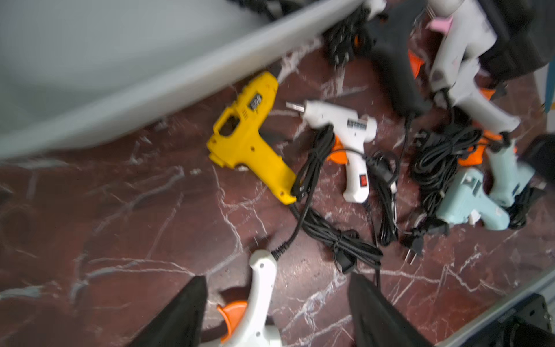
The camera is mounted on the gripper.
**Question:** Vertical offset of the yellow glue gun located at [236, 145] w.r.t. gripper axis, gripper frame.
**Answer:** up: 2.2 cm

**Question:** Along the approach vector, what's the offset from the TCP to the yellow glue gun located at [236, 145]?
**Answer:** 12.6 cm

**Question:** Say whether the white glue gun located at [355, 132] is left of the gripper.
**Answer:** no

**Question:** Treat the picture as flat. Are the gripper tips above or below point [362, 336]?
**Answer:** above

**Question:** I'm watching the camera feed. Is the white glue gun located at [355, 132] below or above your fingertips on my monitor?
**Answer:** above

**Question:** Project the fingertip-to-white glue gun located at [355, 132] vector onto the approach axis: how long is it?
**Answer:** 17.9 cm

